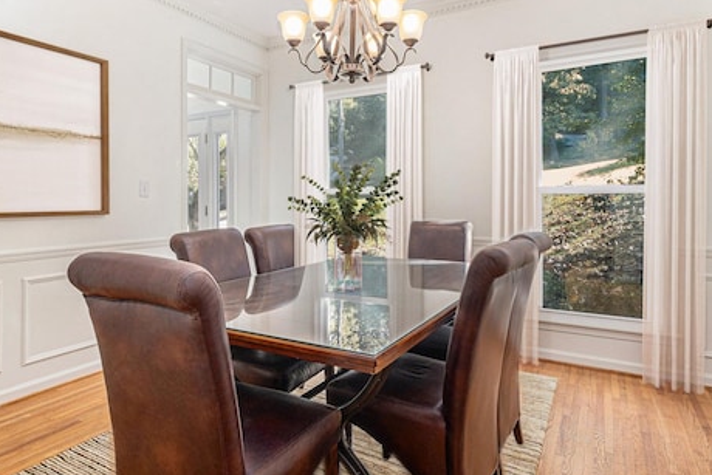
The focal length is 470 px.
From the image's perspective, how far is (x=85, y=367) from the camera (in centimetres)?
317

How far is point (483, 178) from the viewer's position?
3.71 meters

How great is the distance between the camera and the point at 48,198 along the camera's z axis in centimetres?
284

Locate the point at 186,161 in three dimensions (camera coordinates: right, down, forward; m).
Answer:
(-1.40, -0.63, 3.78)

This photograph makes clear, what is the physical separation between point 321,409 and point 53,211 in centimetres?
233

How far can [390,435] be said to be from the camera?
167cm

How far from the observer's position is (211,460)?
1154 mm

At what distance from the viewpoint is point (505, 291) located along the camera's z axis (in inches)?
63.2

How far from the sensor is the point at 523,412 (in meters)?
2.73

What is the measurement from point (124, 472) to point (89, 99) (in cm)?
259

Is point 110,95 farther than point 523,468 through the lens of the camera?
Yes

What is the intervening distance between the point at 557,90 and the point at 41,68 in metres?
3.53

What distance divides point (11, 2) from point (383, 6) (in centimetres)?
222

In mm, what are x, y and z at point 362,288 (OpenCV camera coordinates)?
(30, 233, 2219)

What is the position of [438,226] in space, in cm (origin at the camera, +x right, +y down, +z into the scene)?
(57, -8, 330)

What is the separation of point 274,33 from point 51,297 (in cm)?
306

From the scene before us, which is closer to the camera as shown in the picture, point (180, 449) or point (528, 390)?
point (180, 449)

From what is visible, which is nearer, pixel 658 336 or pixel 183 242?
pixel 183 242

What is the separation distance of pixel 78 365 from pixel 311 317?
2.28 metres

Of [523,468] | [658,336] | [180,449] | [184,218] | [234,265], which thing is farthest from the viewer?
[184,218]

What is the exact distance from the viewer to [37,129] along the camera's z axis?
8.99ft

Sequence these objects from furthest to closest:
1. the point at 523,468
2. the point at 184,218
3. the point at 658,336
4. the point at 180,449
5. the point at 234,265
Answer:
the point at 184,218
the point at 658,336
the point at 234,265
the point at 523,468
the point at 180,449

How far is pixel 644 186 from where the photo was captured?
10.6 feet
